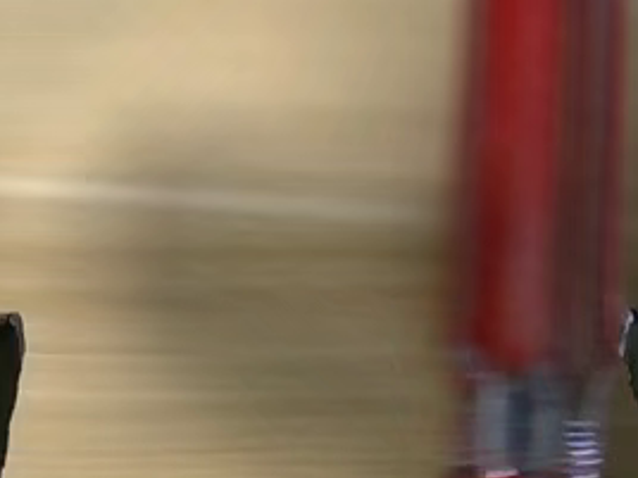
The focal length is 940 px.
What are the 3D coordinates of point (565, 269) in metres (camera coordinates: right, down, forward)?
(0.034, 0.004, 0.133)

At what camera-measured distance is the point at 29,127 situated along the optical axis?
0.488 ft

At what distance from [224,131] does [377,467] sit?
56mm

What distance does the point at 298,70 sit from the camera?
0.148 metres

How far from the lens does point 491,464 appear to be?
0.127 m

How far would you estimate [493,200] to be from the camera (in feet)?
0.448

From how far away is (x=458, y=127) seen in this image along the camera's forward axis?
14.7 cm

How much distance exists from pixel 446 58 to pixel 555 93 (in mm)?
20

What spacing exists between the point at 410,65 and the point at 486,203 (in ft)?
0.086

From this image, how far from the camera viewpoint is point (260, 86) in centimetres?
14.8

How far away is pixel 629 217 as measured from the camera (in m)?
0.140

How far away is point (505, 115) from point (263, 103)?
37 mm

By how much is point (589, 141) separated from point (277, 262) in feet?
0.158

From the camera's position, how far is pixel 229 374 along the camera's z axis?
13.8 cm

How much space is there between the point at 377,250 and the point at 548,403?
34 millimetres

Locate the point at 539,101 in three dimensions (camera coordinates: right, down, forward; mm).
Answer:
(31, -19, 135)

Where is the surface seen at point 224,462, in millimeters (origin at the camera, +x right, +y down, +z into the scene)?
(-14, 32, 134)

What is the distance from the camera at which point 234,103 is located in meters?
0.148
